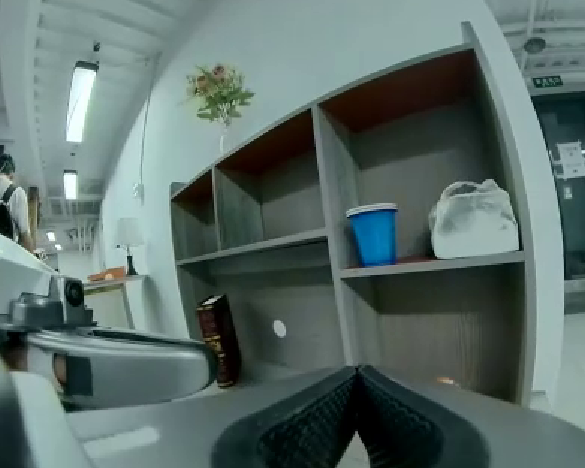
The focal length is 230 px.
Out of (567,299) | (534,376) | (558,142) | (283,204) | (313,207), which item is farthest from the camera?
(558,142)

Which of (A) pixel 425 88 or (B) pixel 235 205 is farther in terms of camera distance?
(B) pixel 235 205

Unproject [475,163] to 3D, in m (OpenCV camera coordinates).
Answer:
(0.289, -0.128, 0.288)

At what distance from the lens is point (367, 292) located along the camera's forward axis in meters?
0.381

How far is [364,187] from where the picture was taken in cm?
42.9

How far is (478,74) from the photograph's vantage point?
0.211 m

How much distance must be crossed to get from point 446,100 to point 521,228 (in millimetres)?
270

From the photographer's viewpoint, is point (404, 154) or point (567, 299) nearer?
point (404, 154)

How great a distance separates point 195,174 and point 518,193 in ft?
3.383

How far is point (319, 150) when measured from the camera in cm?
34.7

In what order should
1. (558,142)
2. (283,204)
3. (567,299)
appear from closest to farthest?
(283,204) < (567,299) < (558,142)

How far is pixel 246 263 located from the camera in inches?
27.19

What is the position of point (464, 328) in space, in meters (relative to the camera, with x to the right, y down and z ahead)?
(0.291, 0.163, 0.292)

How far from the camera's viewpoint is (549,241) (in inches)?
7.85

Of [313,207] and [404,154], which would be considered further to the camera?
[313,207]

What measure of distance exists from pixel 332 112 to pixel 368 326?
1.269 feet

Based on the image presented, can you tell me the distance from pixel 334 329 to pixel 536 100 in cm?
334.3

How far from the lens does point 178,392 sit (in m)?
0.104

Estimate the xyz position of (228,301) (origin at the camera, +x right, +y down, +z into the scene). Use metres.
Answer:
(-0.207, 0.205, 0.709)

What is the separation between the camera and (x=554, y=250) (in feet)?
0.634

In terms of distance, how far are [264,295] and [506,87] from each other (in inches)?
28.72

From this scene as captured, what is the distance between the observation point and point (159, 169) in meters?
1.303

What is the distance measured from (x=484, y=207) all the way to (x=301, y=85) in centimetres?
53.7
